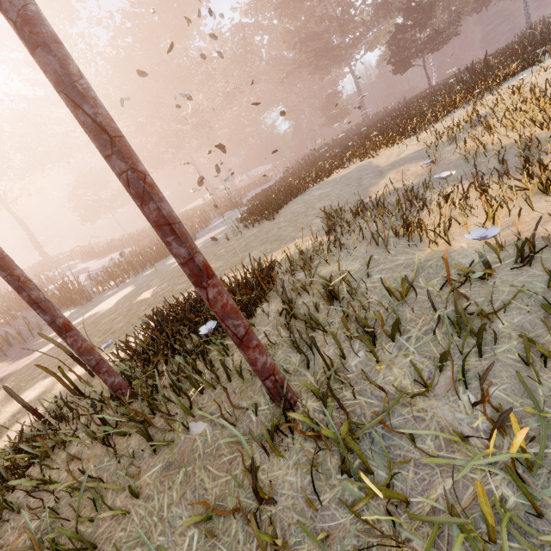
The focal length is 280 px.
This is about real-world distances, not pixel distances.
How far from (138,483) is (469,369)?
2.47 metres

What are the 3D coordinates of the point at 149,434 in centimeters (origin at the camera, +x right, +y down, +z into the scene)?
(-105, 133, 230)

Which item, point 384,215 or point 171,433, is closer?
point 171,433

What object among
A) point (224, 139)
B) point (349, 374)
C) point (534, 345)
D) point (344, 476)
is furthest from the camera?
point (224, 139)

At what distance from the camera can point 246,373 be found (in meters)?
2.61

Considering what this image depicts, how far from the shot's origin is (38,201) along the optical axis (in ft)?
190

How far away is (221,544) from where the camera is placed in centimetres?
152

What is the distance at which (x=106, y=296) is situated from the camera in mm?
14625

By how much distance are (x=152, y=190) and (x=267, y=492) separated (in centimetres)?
186

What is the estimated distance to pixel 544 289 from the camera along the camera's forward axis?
203 centimetres

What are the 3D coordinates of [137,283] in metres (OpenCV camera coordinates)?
(-6.58, 0.39, 13.12)

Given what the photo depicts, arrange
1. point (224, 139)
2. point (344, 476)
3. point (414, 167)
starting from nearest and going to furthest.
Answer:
point (344, 476) → point (414, 167) → point (224, 139)

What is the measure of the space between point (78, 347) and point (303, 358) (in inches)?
90.9

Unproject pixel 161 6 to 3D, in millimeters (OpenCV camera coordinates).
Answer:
(-17844, -42084, 43094)

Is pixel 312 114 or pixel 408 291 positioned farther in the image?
pixel 312 114

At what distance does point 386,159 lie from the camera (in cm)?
977

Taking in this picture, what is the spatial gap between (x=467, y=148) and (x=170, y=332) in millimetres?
7502

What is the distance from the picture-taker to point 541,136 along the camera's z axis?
5.29 m

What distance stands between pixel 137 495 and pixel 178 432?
45cm

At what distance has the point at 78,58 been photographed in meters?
34.9

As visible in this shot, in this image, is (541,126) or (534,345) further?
(541,126)

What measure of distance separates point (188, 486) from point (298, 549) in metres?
0.89

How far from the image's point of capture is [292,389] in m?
2.08
